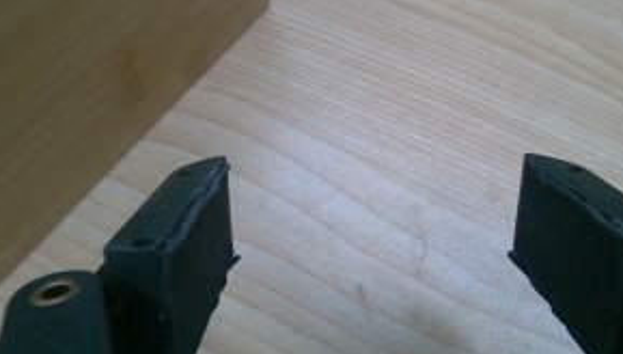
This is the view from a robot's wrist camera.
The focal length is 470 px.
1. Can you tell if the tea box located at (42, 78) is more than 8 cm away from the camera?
Yes.
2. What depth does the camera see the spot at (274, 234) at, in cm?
Approximately 14.0 cm.
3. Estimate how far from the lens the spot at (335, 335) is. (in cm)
Approximately 12.5 cm.
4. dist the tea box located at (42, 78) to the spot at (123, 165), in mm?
Approximately 43 mm.
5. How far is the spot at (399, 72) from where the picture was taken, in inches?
Approximately 6.7 in.
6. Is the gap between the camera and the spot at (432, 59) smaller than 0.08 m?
No.
